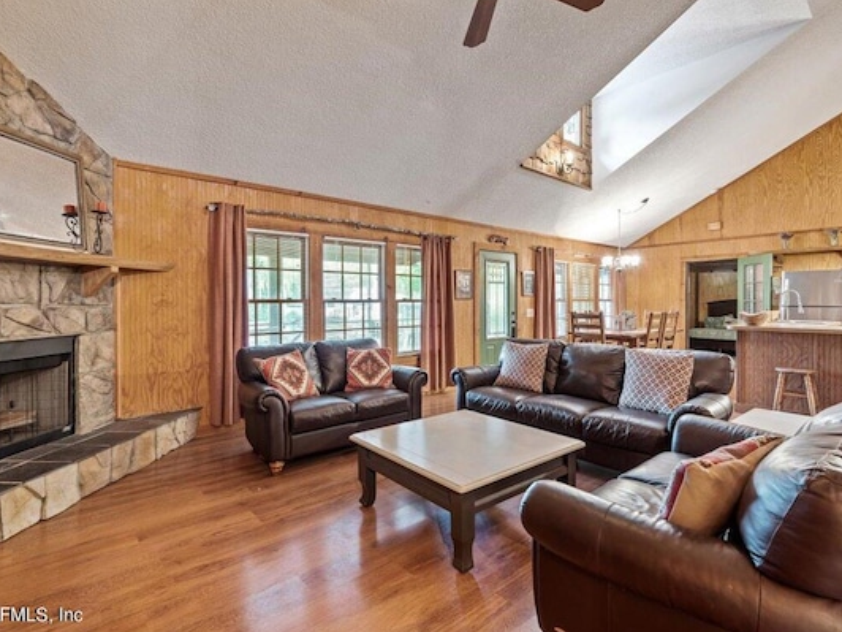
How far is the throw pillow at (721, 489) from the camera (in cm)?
125.4
